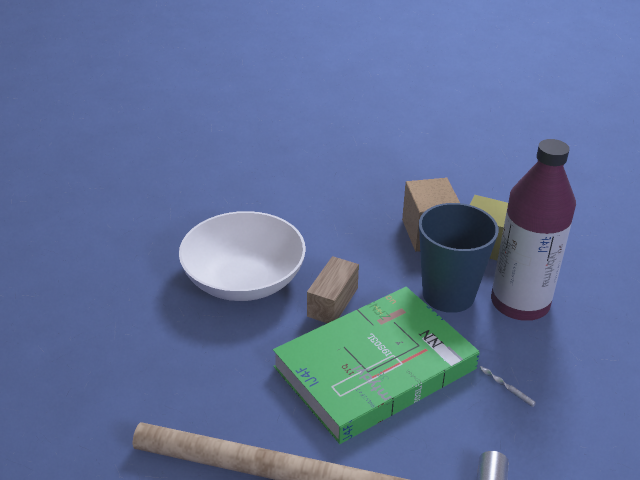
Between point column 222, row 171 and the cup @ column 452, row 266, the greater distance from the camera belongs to point column 222, row 171.
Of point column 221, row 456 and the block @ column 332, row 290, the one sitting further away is the block @ column 332, row 290.
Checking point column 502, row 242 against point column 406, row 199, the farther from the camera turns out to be point column 406, row 199.
